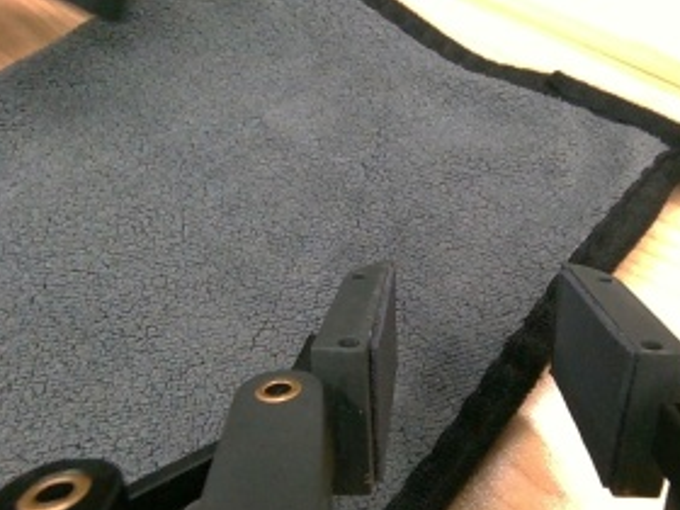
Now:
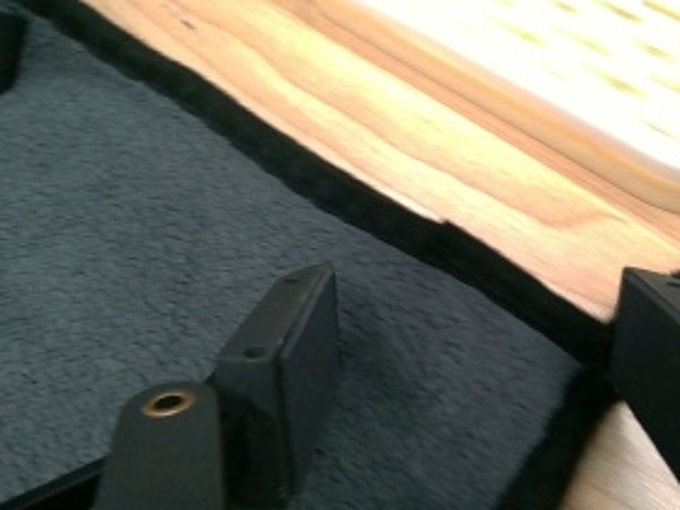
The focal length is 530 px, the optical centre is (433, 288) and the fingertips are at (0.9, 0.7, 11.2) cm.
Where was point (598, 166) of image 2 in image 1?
[658, 69]
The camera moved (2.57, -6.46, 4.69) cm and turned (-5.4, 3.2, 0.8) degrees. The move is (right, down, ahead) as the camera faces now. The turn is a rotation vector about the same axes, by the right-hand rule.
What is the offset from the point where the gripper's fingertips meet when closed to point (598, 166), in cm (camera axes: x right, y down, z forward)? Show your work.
In image 1: (658, 69)
Lens distortion: small
Without the rotation = (658, 69) rotated by (5.4, -3.2, -0.8) degrees = (630, 11)
Disparity in y = 11 - 166 = -155 px
Pixels from centre = 11 - 288 = -277 px
Depth = (focal length × move down - pixels from centre × move ahead) / disparity = (530 × (-6.46) - (-277) × 4.69) / (-155) = (-3423.8 - (-1299.13)) / (-155) = -2124.67 / (-155) = 13.7 cm
Right of the camera = (x - centre x) × depth / focal length = (598 - 433) × 13.7 / 530 = 4.3 cm
Down from the camera = (y - centre y) × depth / focal length = (166 - 288) × 13.7 / 530 = -3.2 cm
From the fingertips = (right, down, depth) - fingertips = (4.3, -3.2, 13.7) - (0.9, 0.7, 11.2) = (3.4, -3.9, 2.5) cm
If I closed now, would that point be between the fingertips? no
